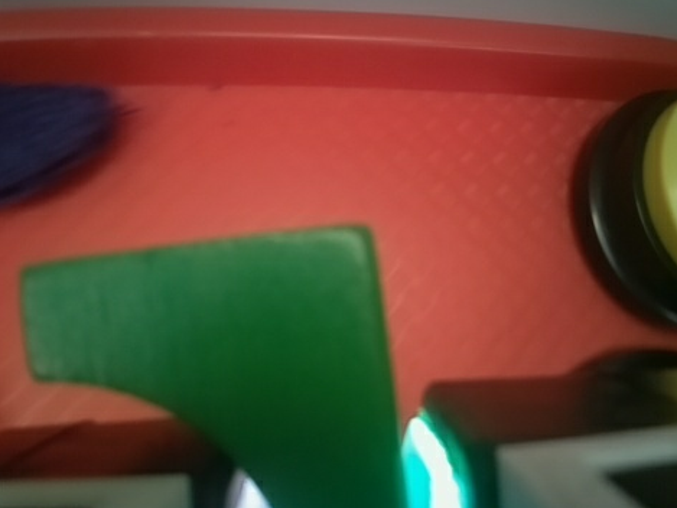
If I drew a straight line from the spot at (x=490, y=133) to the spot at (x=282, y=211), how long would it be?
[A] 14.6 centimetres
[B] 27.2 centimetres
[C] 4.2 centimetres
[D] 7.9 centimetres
[D] 7.9 centimetres
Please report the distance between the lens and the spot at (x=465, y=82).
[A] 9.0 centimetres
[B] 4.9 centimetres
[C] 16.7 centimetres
[C] 16.7 centimetres
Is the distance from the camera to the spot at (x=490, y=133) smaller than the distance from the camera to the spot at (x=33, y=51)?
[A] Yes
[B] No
[B] No
